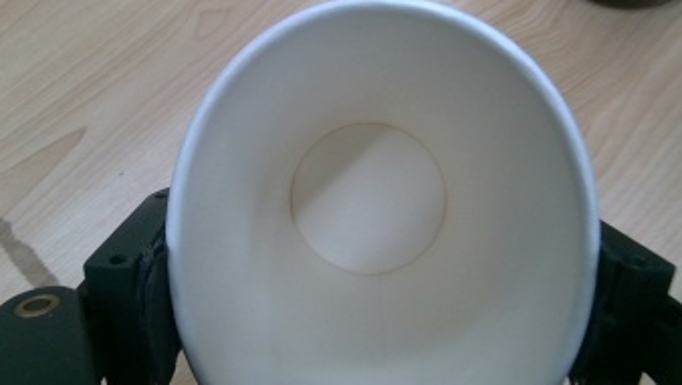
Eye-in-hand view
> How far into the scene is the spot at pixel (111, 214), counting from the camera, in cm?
Roughly 17.9 cm from the viewpoint.
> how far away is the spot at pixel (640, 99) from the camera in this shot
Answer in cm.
Estimated at 23.0 cm.
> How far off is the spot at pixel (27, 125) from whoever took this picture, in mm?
About 178 mm.
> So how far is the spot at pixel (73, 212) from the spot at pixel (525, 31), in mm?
I'd say 227 mm.
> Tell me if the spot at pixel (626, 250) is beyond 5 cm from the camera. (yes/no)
Yes
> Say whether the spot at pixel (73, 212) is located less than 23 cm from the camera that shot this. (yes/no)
Yes
